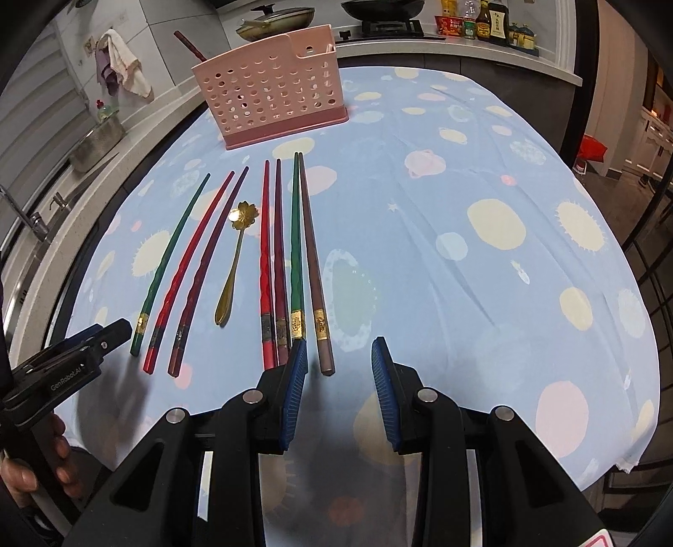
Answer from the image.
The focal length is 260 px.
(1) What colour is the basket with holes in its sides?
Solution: The basket is pink.
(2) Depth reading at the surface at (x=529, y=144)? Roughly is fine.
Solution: Somewhere near 232 millimeters.
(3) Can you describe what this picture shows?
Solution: A black gripper is held over a table in a kitchen, where chopsticks and a flower-ended spoon are laid out on a patterned tablecloth in front of a plastic basket.
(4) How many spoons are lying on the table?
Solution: There is one spoon on the table.
